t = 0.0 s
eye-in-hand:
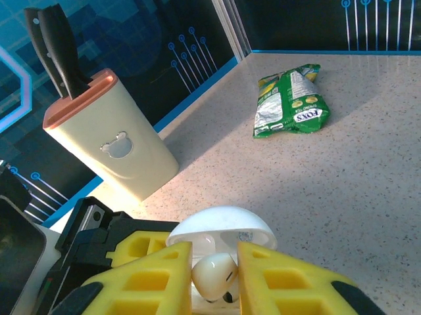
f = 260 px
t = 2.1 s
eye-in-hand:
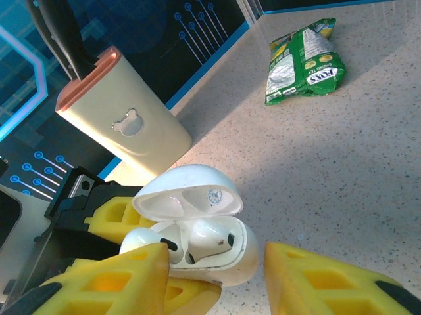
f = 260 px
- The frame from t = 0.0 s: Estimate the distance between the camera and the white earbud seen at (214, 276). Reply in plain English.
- About 3 inches from the camera.
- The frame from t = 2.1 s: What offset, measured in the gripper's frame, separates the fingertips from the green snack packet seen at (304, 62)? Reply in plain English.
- The green snack packet seen at (304, 62) is 6 inches to the right, 1 inch up and 14 inches forward.
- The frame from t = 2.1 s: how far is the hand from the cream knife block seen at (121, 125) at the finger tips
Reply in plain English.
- Around 14 inches to the cream knife block seen at (121, 125).
